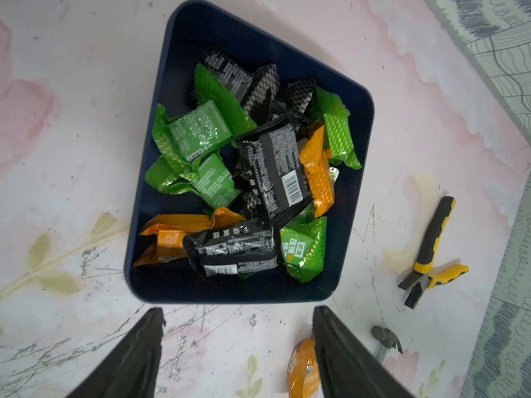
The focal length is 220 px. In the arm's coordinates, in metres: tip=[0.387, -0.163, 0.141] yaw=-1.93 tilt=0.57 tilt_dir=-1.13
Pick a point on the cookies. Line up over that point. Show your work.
Cookies: pixel (269, 171)
Where the gripper would land: (193, 256)
Offset right in the image: about 0.053 m
Offset up in the image: about 0.061 m
Image right, in the arm's axes = (cos(yaw), sin(yaw)) = (cos(-1.93), sin(-1.93)) = (-0.352, -0.936)
Image up, in the arm's axes = (-sin(yaw), cos(yaw)) = (0.936, -0.352)
Move = offset right * image right + offset up * image up = 0.053 * (-0.352, -0.936) + 0.061 * (0.936, -0.352) = (0.038, -0.071) m
Target = tip + move = (0.387, -0.163) + (0.038, -0.071) = (0.425, -0.234) m
Distance to move = sqrt(0.038^2 + (-0.071)^2) = 0.081 m
Lined up before moving (within 0.02 m)? 0.081 >= 0.02, so no
